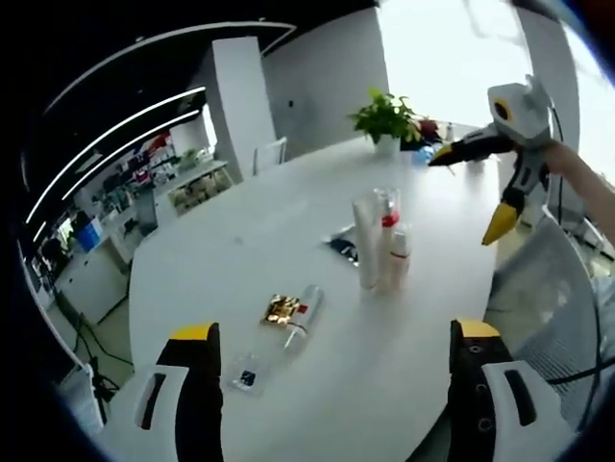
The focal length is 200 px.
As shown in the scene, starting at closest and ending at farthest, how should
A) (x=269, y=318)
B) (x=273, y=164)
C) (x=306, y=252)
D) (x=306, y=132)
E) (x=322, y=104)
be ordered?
1. (x=269, y=318)
2. (x=306, y=252)
3. (x=273, y=164)
4. (x=322, y=104)
5. (x=306, y=132)

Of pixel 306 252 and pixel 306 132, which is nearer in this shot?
pixel 306 252

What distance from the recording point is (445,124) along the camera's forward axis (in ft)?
4.292

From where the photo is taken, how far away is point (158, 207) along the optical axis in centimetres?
154.9

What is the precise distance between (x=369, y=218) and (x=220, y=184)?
3.603 m

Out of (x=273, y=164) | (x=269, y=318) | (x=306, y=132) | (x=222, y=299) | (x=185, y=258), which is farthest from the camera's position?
(x=306, y=132)

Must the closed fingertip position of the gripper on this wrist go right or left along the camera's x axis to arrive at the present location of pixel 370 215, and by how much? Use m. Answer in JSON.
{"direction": "right", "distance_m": 0.056}

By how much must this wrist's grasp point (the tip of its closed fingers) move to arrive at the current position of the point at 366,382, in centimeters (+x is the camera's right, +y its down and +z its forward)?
(5.4, 14.3, 9.2)

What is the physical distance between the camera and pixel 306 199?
2.294ft

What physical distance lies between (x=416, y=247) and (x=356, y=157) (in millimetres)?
810

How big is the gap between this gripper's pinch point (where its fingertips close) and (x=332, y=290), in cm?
24.2

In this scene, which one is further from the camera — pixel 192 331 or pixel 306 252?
pixel 306 252

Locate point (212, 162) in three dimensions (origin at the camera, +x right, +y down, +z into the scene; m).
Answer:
(-1.637, -1.064, 2.436)

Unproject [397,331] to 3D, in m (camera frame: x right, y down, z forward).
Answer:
(0.105, 0.143, 0.271)

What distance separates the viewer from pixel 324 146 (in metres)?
2.810

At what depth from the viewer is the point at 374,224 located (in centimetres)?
25.8

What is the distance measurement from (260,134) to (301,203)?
7.676ft

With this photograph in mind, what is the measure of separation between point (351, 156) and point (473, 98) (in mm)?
1687

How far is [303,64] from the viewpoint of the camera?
211.7cm

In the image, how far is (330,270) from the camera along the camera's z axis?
15.84 inches

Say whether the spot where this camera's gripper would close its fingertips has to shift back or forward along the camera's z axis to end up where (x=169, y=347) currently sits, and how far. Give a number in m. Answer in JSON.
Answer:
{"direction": "back", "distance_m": 0.062}

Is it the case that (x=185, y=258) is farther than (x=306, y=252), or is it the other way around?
(x=185, y=258)

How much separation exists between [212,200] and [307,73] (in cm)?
248.4

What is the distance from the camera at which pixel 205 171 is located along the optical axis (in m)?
1.993

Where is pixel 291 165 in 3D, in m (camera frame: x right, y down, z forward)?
(-0.215, -0.431, 1.161)

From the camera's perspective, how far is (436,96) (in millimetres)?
1571

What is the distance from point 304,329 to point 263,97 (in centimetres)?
291.8
